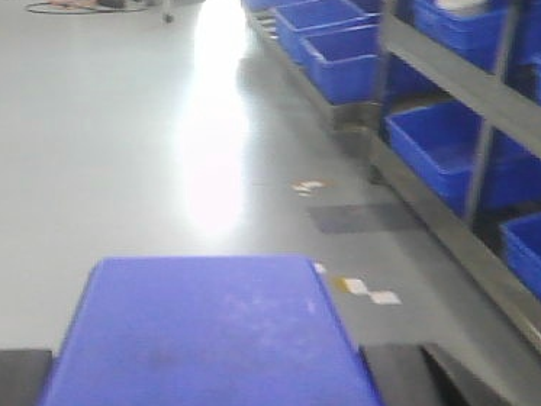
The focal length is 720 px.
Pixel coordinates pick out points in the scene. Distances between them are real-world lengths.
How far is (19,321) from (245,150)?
1148mm

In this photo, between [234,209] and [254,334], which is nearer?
[254,334]

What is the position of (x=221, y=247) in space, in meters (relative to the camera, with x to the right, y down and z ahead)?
(-0.140, 0.126, 2.036)

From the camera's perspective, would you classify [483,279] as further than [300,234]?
No

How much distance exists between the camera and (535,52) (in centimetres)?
180.5

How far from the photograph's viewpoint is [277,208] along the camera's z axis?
223.8 centimetres

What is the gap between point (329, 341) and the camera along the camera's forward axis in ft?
0.33

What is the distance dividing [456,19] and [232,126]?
113.5 cm

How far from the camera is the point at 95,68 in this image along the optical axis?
3260 mm

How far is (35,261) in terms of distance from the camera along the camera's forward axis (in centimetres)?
189.0

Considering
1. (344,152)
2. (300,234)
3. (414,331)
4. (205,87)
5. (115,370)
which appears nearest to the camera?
(115,370)

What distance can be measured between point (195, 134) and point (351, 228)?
0.81 m

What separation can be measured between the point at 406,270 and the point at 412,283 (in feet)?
0.20

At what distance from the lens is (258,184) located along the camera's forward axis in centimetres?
236.3

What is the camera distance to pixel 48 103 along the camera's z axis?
9.385 ft

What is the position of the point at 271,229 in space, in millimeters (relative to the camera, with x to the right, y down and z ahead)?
(4, 79, 2126)

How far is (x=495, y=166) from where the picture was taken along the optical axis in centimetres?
180.4

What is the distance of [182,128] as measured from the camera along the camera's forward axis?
2.73 meters

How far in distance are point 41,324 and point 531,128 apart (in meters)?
1.19

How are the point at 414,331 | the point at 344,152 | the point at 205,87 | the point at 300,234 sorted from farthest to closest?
the point at 205,87 > the point at 344,152 > the point at 300,234 > the point at 414,331

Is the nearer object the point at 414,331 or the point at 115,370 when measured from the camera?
the point at 115,370

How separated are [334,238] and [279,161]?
50.5 cm

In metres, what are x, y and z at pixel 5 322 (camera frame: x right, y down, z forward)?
(-0.633, 0.287, 1.674)
